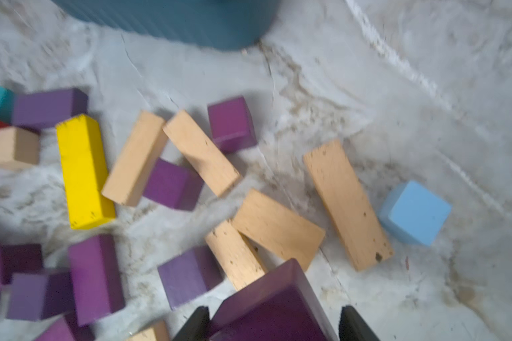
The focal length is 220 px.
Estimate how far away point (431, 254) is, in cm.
16.7
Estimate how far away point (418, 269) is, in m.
0.17
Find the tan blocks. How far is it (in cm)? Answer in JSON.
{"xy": [279, 228], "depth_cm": 15.2}
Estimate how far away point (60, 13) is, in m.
0.24
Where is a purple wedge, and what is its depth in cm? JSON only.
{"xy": [272, 324], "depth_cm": 8.1}
